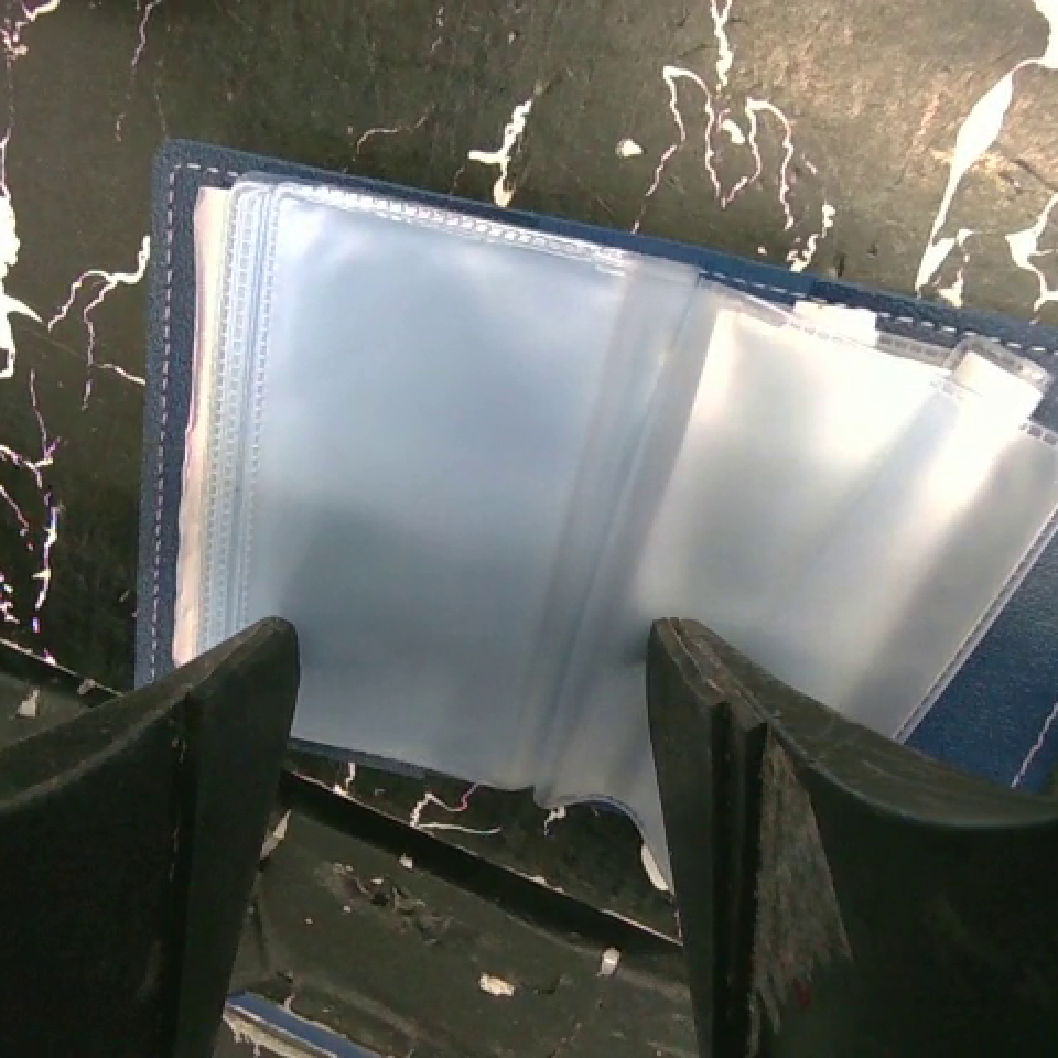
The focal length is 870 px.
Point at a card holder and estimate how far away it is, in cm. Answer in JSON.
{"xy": [488, 446], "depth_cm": 14.0}
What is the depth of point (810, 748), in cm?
8.7
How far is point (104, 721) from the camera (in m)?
0.10
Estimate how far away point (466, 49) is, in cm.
13.3
